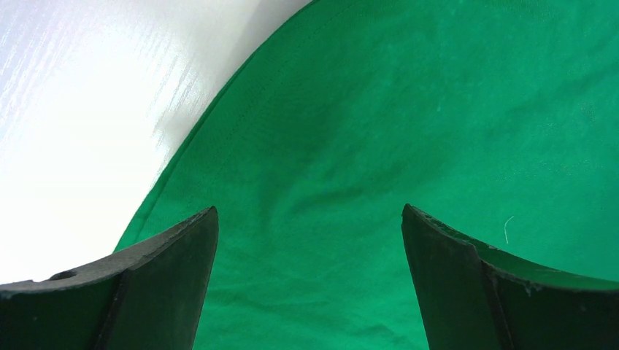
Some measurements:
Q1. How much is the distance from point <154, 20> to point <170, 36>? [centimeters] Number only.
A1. 0.9

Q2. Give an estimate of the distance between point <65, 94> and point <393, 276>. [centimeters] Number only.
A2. 21.1

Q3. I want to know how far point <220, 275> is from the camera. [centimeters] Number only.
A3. 18.3

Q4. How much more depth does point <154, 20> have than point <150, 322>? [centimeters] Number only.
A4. 5.3

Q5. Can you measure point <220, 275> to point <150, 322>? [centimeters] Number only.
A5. 9.9

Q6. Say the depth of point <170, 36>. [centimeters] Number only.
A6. 14.3

